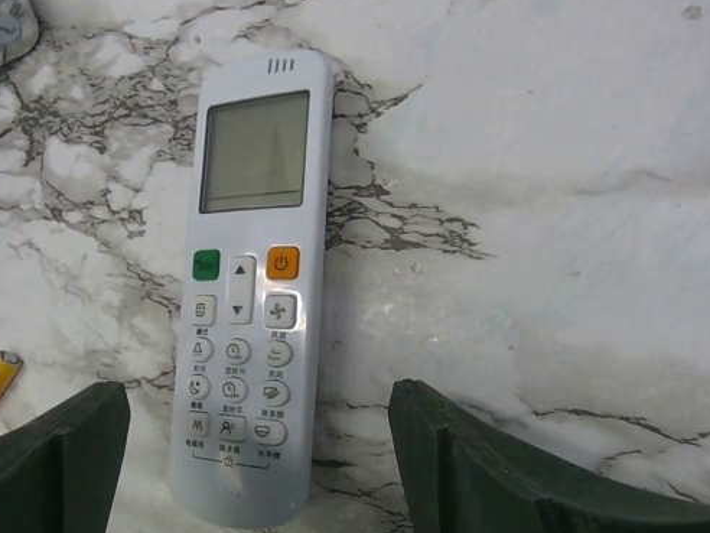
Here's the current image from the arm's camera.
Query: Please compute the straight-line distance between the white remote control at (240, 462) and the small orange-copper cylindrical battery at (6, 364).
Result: Roughly 11.9 centimetres in a straight line.
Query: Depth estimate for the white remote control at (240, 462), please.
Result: The camera is 16.6 centimetres from the white remote control at (240, 462).
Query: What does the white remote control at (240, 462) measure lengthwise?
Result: Roughly 14.4 centimetres.
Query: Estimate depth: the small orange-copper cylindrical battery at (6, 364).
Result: About 22.7 centimetres.
